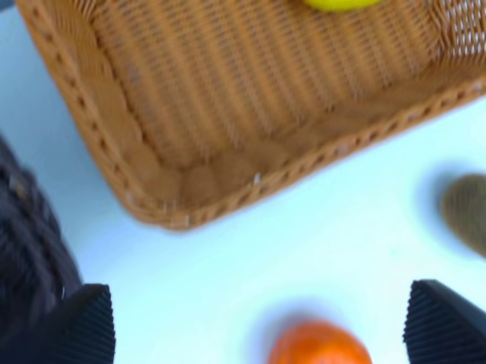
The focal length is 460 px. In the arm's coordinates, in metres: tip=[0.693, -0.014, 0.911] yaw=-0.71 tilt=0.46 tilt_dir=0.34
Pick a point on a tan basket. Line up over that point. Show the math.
Tan basket: at (206, 104)
Where the gripper would land: (181, 227)
Error right in the image ~ 0.017 m
Error up in the image ~ 0.085 m
Image right, in the arm's axes = (cos(yaw), sin(yaw)) = (cos(-0.71), sin(-0.71)) = (0.758, -0.652)
Image up, in the arm's axes = (-sin(yaw), cos(yaw)) = (0.652, 0.758)
Move = error right * image right + error up * image up = 0.017 * (0.758, -0.652) + 0.085 * (0.652, 0.758) = (0.068, 0.053) m
New position = tip + move = (0.693, -0.014) + (0.068, 0.053) = (0.761, 0.039) m
Distance to move = sqrt(0.068**2 + 0.053**2) = 0.086 m
Lined up before the move (within 0.02 m)? 0.086 >= 0.02, so no
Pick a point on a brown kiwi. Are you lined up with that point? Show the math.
Brown kiwi: at (468, 229)
Where the gripper would land: (181, 227)
Error right in the image ~ 0.199 m
Error up in the image ~ -0.003 m
Image right, in the arm's axes = (cos(yaw), sin(yaw)) = (cos(-0.71), sin(-0.71)) = (0.758, -0.652)
Image up, in the arm's axes = (-sin(yaw), cos(yaw)) = (0.652, 0.758)
Move = error right * image right + error up * image up = 0.199 * (0.758, -0.652) + (-0.003) * (0.652, 0.758) = (0.149, -0.132) m
New position = tip + move = (0.693, -0.014) + (0.149, -0.132) = (0.842, -0.146) m
Distance to move = sqrt(0.149**2 + (-0.132)**2) = 0.199 m
Lined up (within 0.02 m)? 0.199 >= 0.02, so no
